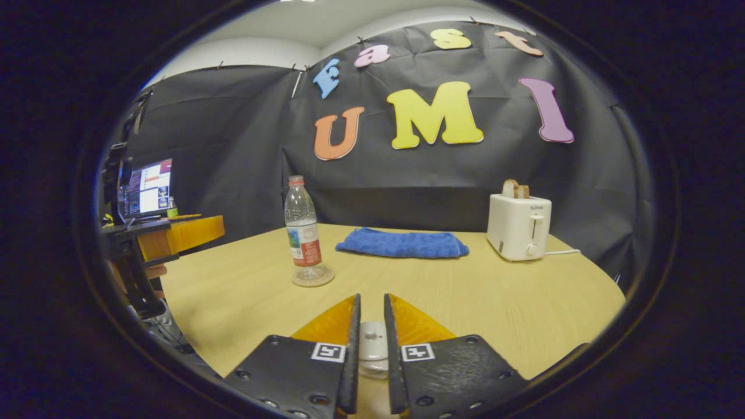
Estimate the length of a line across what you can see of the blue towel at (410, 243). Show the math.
Real size: about 35.2 cm
Opposite edges: (342, 240), (468, 247)
Apparent size = sqrt((468 - 342)^2 + (247 - 240)^2) = 126 px
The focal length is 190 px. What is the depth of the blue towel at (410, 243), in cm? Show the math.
Depth = focal length * real size / apparent size = 190 * 35.2 / 126 = 53.1 cm
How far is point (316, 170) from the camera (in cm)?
107.4
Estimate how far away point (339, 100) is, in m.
0.905
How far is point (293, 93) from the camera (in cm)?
113.3
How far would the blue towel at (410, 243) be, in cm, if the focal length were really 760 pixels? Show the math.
Depth = focal length * real size / apparent size = 760 * 35.2 / 126 = 212.3 cm
